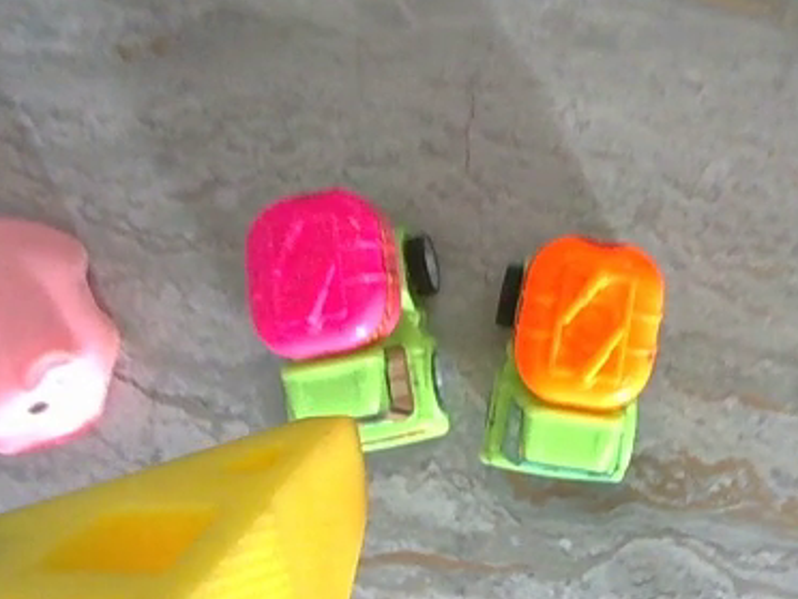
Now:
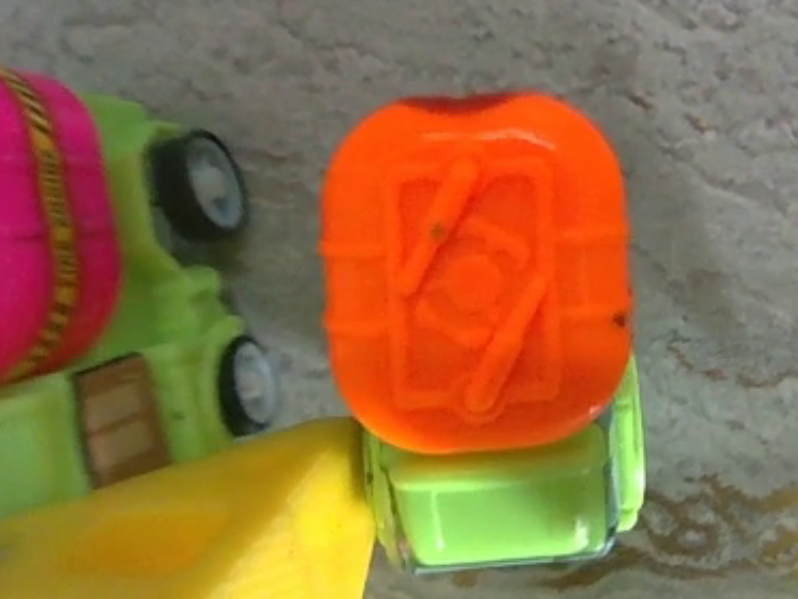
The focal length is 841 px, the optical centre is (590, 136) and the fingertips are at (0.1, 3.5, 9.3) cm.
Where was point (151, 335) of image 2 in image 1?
[406, 338]
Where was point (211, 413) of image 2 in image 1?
[429, 384]
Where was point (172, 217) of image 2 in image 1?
[411, 279]
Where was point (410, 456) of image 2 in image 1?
[541, 401]
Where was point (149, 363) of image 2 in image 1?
[406, 352]
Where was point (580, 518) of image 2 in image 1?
[608, 453]
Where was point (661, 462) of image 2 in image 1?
[656, 439]
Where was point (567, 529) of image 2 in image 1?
[601, 458]
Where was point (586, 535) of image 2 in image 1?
[609, 464]
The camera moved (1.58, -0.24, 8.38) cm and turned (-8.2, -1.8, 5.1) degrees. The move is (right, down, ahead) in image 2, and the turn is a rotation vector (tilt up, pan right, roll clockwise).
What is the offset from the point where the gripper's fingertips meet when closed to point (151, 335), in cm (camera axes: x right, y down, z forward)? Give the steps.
Same point in image 1: (406, 338)
Lens distortion: small
Without the rotation = (406, 338) rotated by (8.2, 1.8, -5.1) degrees = (450, 227)
Parallax in x = 450 - 151 = 299 px
Pixels from centre = 450 - 590 = -140 px
Depth = (focal length * move right - pixels from centre * move ahead) / parallax = (841 * 1.58 - (-140) * 8.38) / 299 = (1328.78 - (-1173.2)) / 299 = 2501.98 / 299 = 8.4 cm
Right of the camera = (x - centre x) * depth / focal length = (151 - 590) * 8.4 / 841 = -4.4 cm
Down from the camera = (y - centre y) * depth / focal length = (335 - 136) * 8.4 / 841 = 2.0 cm
Offset = (right, down, depth) - fingertips = (-4.4, 2.0, 8.4) - (0.1, 3.5, 9.3) = (-4.5, -1.5, -0.9) cm
Between the fingers? no
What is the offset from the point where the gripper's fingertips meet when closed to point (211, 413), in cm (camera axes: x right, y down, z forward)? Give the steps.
Same point in image 1: (429, 384)
Lens distortion: small
Without the rotation = (429, 384) rotated by (8.2, 1.8, -5.1) degrees = (477, 268)
Parallax in x = 477 - 211 = 266 px
Pixels from centre = 477 - 590 = -113 px
Depth = (focal length * move right - pixels from centre * move ahead) / parallax = (841 * 1.58 - (-113) * 8.38) / 266 = (1328.78 - (-946.94)) / 266 = 2275.72 / 266 = 8.6 cm
Right of the camera = (x - centre x) * depth / focal length = (211 - 590) * 8.6 / 841 = -3.9 cm
Down from the camera = (y - centre y) * depth / focal length = (413 - 136) * 8.6 / 841 = 2.8 cm
Offset = (right, down, depth) - fingertips = (-3.9, 2.8, 8.6) - (0.1, 3.5, 9.3) = (-4.0, -0.7, -0.7) cm
Between the fingers? maybe
